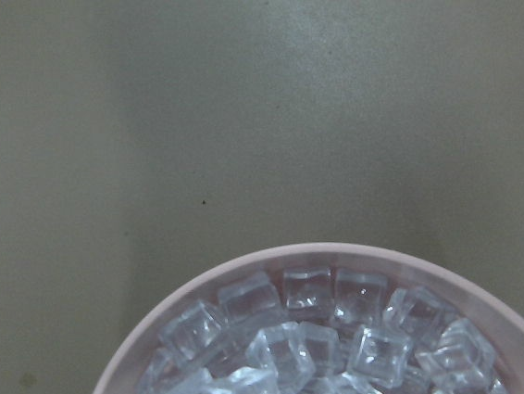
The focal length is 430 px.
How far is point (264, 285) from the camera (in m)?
0.187
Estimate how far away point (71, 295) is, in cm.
27.3
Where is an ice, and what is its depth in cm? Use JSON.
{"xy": [380, 351], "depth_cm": 18.0}
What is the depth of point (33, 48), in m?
0.288
